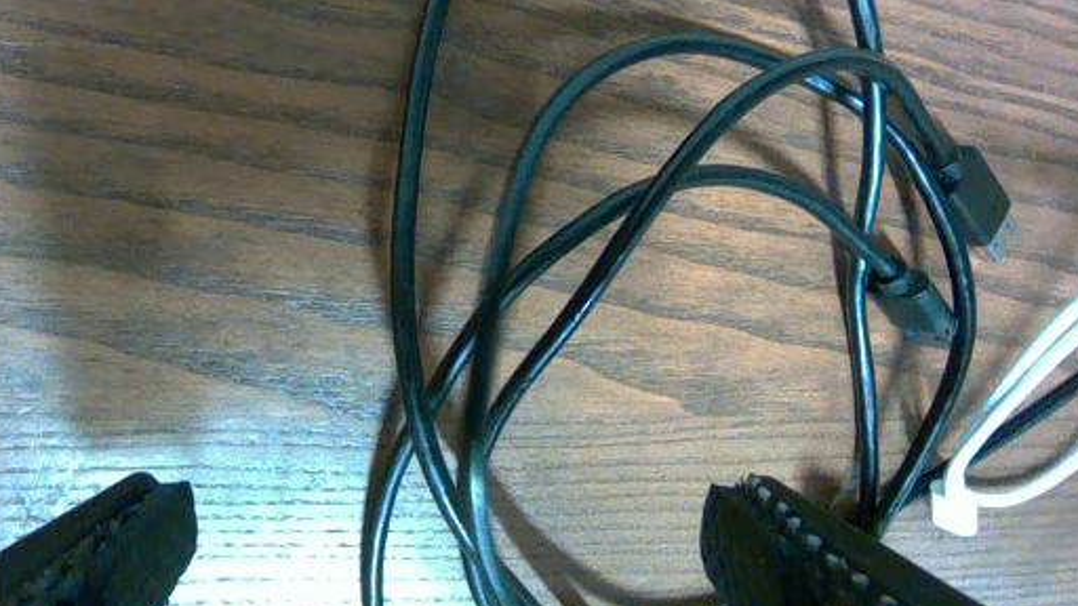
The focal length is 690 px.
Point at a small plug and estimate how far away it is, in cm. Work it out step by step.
Position in the image: (908, 297)
Edges: (895, 323), (935, 289)
Size in pixels = sqrt((935 - 895)^2 + (323 - 289)^2) = 52 px
Real size: about 1.3 cm
Depth = focal length * real size / size in pixels = 690 * 1.3 / 52 = 17.2 cm
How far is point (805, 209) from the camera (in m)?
0.17
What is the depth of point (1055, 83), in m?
0.19
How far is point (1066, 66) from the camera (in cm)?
19.1
